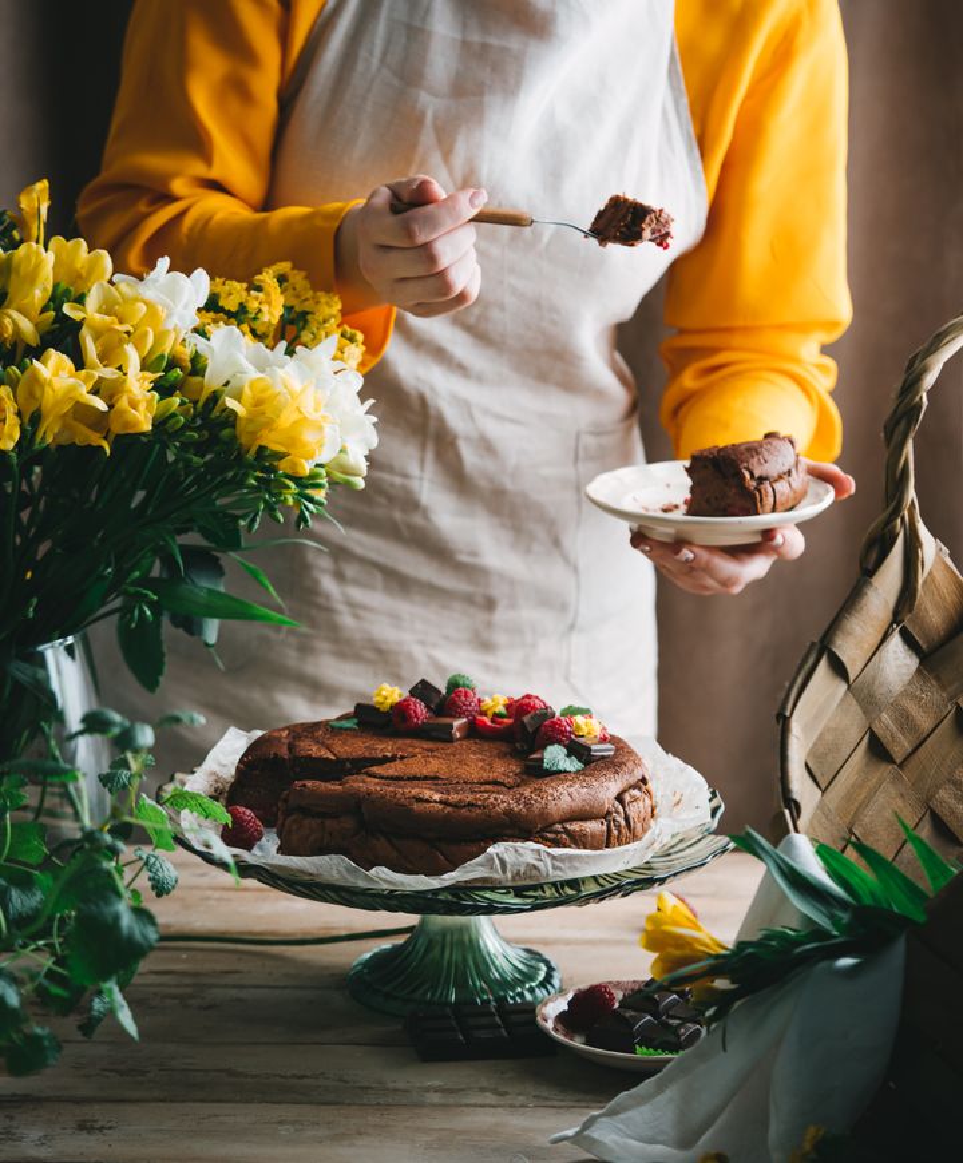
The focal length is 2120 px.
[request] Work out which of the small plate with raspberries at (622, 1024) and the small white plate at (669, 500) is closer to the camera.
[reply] Pretty sure it's the small plate with raspberries.
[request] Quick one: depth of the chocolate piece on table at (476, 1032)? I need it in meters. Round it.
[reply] It's 1.08 meters away.
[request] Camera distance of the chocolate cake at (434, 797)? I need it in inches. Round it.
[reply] The chocolate cake at (434, 797) sits about 46 inches away.
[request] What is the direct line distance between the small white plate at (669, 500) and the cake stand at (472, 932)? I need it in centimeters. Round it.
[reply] Approximately 46 centimeters.
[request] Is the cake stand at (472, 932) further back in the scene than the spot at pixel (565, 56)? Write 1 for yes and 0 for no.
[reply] 0
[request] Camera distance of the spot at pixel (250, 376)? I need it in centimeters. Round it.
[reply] That's 98 centimeters.
